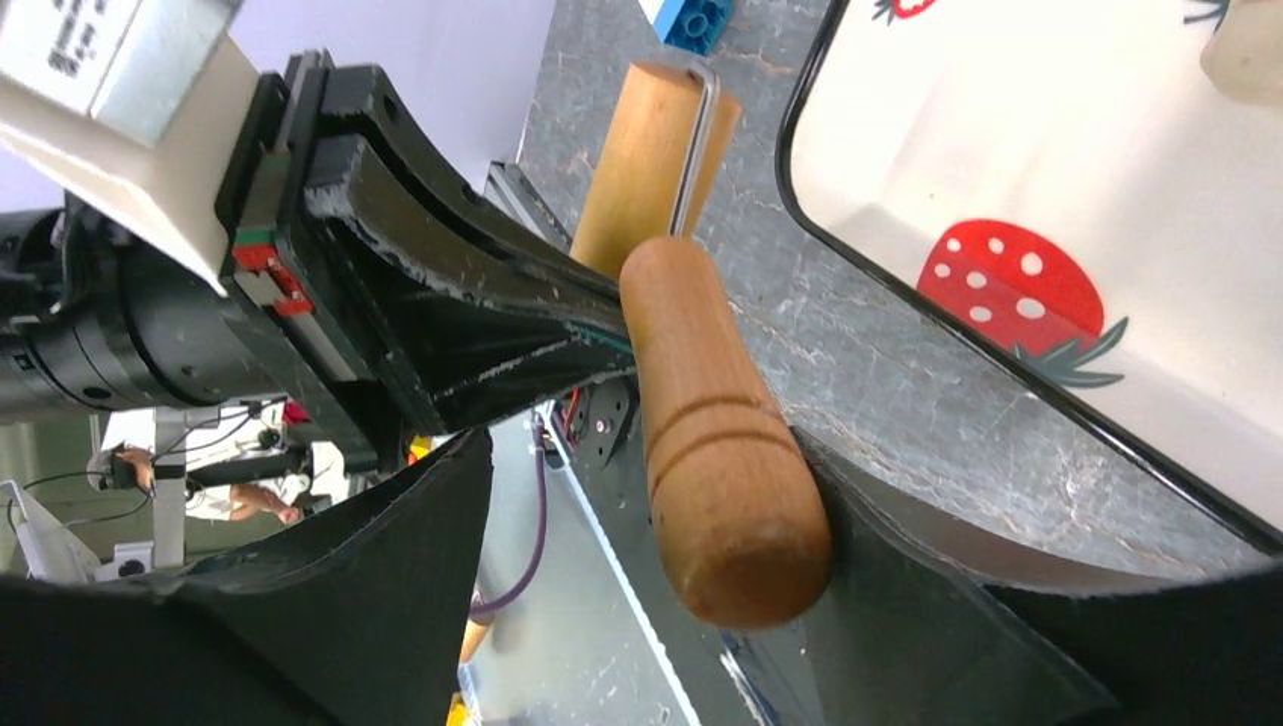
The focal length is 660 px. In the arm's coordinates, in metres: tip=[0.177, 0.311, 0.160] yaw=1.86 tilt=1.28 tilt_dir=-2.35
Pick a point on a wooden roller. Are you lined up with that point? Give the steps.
Wooden roller: at (737, 510)
Going straight down, the gripper lands at: (1005, 439)
Offset right in the image ~ 0.048 m, after correcting for the viewing angle (in raw pixels, the point is left of the landing spot)
Offset up in the image ~ -0.010 m
Image right, in the arm's axes = (cos(yaw), sin(yaw)) = (cos(1.86), sin(1.86)) = (-0.285, 0.958)
Image up, in the arm's axes = (-sin(yaw), cos(yaw)) = (-0.958, -0.285)
Move = offset right * image right + offset up * image up = 0.048 * (-0.285, 0.958) + (-0.010) * (-0.958, -0.285) = (-0.004, 0.049) m
New position = tip + move = (0.177, 0.311) + (-0.004, 0.049) = (0.173, 0.360) m
Distance to move = sqrt((-0.004)**2 + 0.049**2) = 0.049 m
Lined up (within 0.02 m)? 0.049 >= 0.02, so no
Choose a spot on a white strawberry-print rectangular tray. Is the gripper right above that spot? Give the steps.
White strawberry-print rectangular tray: at (1035, 173)
Going straight down, the gripper lands at: (1005, 439)
Offset right in the image ~ 0.019 m
Offset up in the image ~ 0.091 m
Image right, in the arm's axes = (cos(yaw), sin(yaw)) = (cos(1.86), sin(1.86)) = (-0.285, 0.958)
Image up, in the arm's axes = (-sin(yaw), cos(yaw)) = (-0.958, -0.285)
Move = offset right * image right + offset up * image up = 0.019 * (-0.285, 0.958) + 0.091 * (-0.958, -0.285) = (-0.093, -0.008) m
New position = tip + move = (0.177, 0.311) + (-0.093, -0.008) = (0.084, 0.303) m
Distance to move = sqrt((-0.093)**2 + (-0.008)**2) = 0.093 m
Lined up (within 0.02 m)? 0.093 >= 0.02, so no
